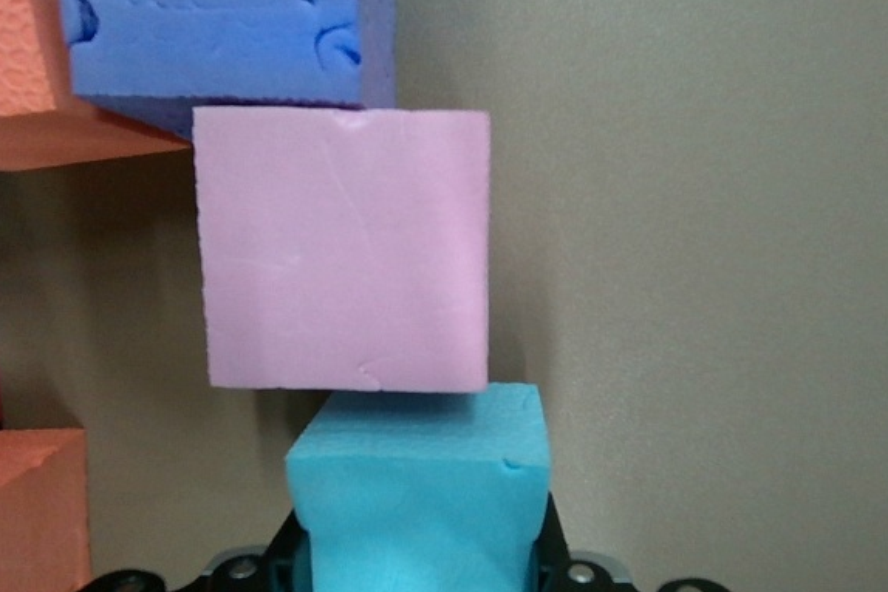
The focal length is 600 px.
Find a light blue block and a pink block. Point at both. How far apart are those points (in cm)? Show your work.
Light blue block: pixel (418, 490), depth ≈ 12.2 cm
Pink block: pixel (345, 217), depth ≈ 12.1 cm
Difference in the image plane ≈ 5.7 cm
Depth difference = 12.2 − 12.1 = 0.1 cm
Distance = √(difference in the image plane² + depth difference²) = √(5.7² + 0.1²) = 5.7 cm
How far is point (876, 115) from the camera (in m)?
0.17
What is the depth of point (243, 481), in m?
0.19
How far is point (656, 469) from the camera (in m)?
0.19
